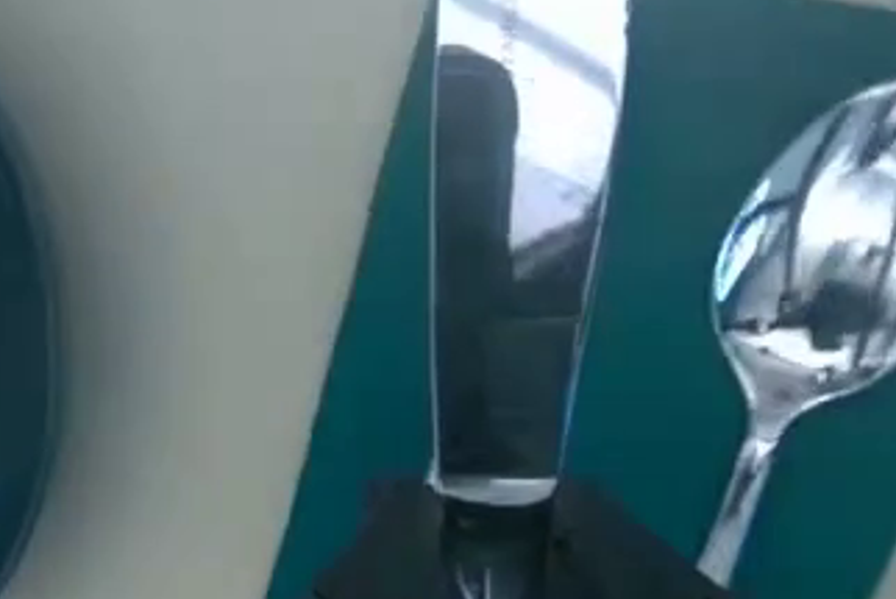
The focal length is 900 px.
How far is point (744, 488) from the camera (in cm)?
18.6
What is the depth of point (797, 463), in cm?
18.4
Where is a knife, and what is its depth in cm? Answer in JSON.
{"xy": [527, 135], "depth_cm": 9.3}
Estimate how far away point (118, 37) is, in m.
0.209
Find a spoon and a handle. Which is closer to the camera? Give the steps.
Spoon: at (841, 243), depth ≈ 16.8 cm
Handle: at (491, 502), depth ≈ 9.9 cm
Compare the depths: 9.9 < 16.8
Closer: handle
